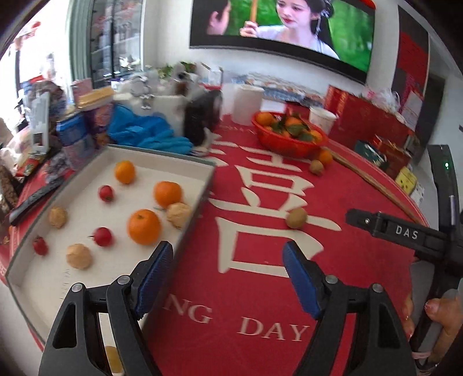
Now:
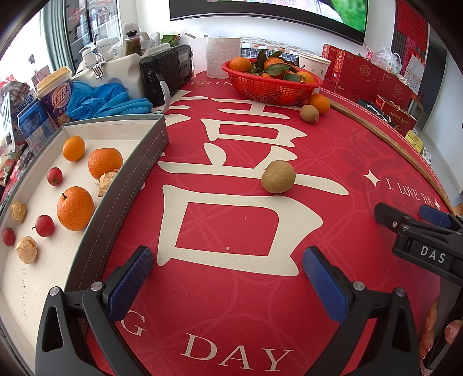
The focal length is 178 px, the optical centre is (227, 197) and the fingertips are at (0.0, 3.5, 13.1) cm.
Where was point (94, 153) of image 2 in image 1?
[161, 184]
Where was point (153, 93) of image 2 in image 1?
[193, 134]
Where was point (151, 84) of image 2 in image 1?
[193, 126]
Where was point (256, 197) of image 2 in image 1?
[281, 231]
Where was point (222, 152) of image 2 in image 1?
[256, 196]
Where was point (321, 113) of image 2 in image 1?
[325, 167]
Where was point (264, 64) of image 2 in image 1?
[285, 123]
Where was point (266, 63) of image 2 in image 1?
[287, 122]
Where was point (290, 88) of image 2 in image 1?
[304, 146]
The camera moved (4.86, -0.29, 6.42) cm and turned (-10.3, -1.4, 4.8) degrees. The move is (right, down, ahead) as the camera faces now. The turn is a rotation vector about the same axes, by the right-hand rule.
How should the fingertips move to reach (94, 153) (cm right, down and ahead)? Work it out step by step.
In image 1: (161, 184)
Lens distortion: too large to triangulate
Depth: about 12.6 cm
Right of the camera: about -12.1 cm
Down from the camera: about -4.1 cm
From the fingertips = (right, down, depth) - fingertips = (-12.1, -4.1, 12.6) - (0.0, 3.5, 13.1) = (-12.1, -7.6, -0.5) cm
Would closing now pinch that exact spot? no
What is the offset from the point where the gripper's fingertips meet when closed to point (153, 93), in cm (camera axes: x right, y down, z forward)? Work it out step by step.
In image 1: (193, 134)
Lens distortion: too large to triangulate
Depth: about 22.6 cm
Right of the camera: about -11.5 cm
Down from the camera: about -16.2 cm
From the fingertips = (right, down, depth) - fingertips = (-11.5, -16.2, 22.6) - (0.0, 3.5, 13.1) = (-11.5, -19.7, 9.5) cm
Would closing now pinch that exact spot? no
